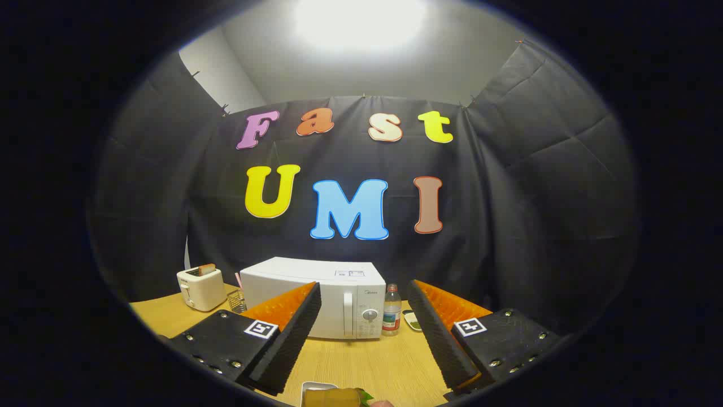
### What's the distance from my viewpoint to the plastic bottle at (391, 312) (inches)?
17 in

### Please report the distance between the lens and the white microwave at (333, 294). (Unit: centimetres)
40 cm

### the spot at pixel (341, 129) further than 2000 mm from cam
No

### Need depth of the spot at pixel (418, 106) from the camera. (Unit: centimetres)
96 cm

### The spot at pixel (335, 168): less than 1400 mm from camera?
Yes

